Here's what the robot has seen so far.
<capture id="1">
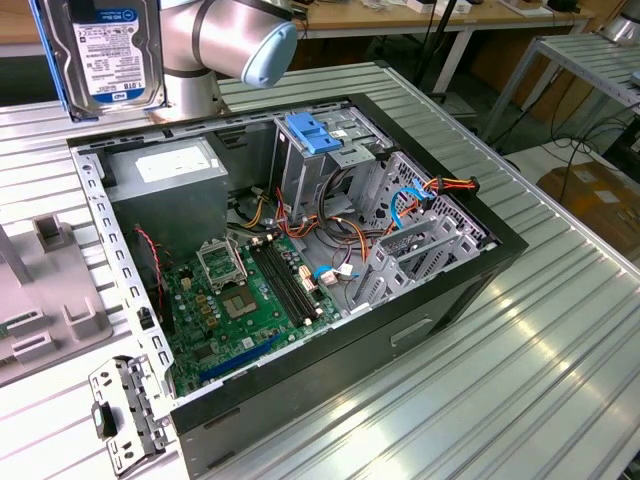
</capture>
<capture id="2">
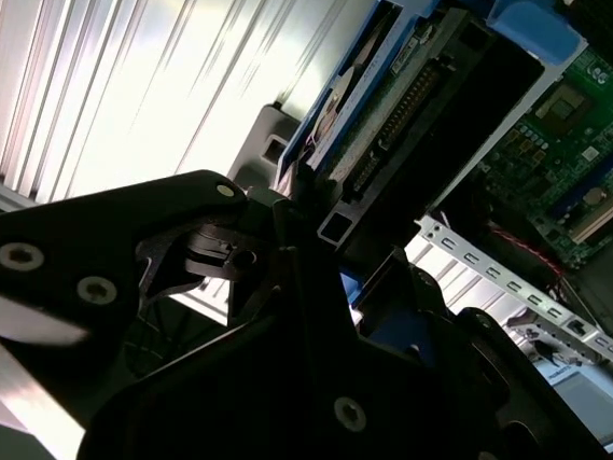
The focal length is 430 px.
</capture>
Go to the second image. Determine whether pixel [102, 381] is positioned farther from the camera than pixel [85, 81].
No.
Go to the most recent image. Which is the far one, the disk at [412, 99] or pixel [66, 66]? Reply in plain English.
Pixel [66, 66], by depth.
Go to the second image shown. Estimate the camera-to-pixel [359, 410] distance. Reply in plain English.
Roughly 2.7 inches from the viewpoint.
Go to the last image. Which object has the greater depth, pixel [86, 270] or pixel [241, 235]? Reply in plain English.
It's pixel [241, 235].
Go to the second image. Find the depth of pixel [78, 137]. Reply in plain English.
About 18.9 inches from the camera.
